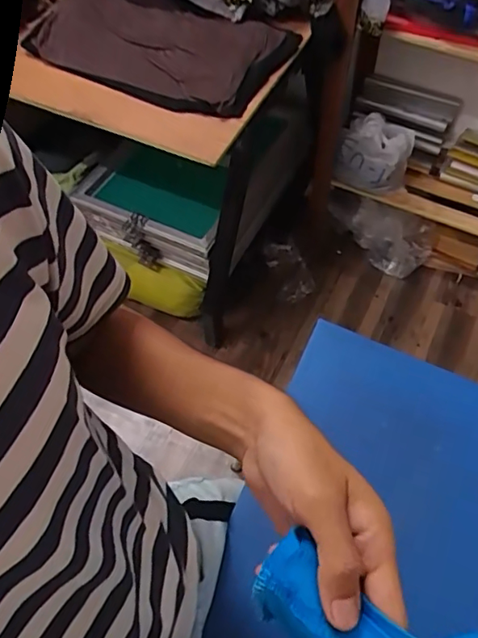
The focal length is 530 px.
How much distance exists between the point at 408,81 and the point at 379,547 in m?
1.792

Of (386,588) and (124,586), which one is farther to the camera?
(124,586)

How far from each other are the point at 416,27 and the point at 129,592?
1.413 m

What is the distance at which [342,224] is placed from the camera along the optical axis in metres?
1.881

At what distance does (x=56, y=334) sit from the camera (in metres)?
0.292

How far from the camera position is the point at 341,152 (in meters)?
1.680

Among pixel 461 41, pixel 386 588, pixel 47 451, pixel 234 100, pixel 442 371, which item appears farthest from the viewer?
pixel 461 41

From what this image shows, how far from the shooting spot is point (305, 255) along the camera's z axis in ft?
6.609

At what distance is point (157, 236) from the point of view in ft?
5.051

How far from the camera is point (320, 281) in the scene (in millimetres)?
1983

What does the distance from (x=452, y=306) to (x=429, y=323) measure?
111 mm

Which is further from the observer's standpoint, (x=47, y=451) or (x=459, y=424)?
(x=459, y=424)

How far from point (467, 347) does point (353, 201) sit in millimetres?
621

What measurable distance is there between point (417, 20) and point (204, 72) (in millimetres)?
559

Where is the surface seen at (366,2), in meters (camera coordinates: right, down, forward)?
(0.293, -0.729, 1.226)

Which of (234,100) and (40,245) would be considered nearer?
(40,245)

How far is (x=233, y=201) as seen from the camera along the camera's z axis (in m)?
1.548

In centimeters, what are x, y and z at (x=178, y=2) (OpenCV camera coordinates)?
(-15.0, -78.2, 133.2)

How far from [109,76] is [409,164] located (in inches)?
40.13

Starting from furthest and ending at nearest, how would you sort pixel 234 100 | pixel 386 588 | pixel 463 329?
pixel 463 329 > pixel 234 100 > pixel 386 588

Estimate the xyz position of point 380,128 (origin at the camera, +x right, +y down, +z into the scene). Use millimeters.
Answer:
(429, -575, 1601)

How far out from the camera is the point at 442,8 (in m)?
1.242

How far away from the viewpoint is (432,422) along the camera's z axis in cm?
79.3
